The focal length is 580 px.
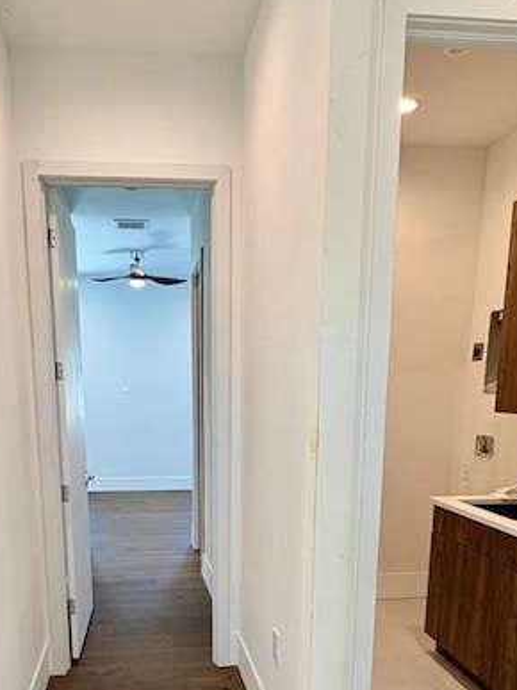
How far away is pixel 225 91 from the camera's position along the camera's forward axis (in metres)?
2.94

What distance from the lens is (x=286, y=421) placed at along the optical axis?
6.41 feet

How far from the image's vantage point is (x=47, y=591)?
2.49m

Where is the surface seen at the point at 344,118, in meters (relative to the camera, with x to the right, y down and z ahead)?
(0.20, -0.52, 1.72)

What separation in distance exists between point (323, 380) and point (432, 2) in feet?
3.13

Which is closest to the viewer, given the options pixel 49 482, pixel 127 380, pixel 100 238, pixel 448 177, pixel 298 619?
pixel 298 619

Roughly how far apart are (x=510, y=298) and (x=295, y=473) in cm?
173

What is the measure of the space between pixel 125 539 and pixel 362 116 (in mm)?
4313

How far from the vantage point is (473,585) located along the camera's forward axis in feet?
8.37

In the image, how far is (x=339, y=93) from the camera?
1.72 metres

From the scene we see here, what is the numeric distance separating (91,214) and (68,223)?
175 centimetres

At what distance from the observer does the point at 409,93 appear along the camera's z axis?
11.0 feet

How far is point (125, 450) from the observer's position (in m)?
7.44

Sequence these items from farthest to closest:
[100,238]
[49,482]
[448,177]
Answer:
[100,238] → [448,177] → [49,482]

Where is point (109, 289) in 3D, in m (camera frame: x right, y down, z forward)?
(-1.91, -0.57, 7.57)

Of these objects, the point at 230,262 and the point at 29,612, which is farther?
the point at 230,262

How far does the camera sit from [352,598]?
1.60 meters

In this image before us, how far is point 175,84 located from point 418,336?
81.5 inches

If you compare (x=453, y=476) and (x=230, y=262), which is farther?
(x=453, y=476)

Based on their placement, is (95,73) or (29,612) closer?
(29,612)

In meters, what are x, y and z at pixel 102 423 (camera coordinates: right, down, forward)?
(-2.06, 1.08, 7.40)

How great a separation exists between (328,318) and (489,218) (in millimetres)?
2729

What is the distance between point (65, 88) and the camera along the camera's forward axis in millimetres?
2750
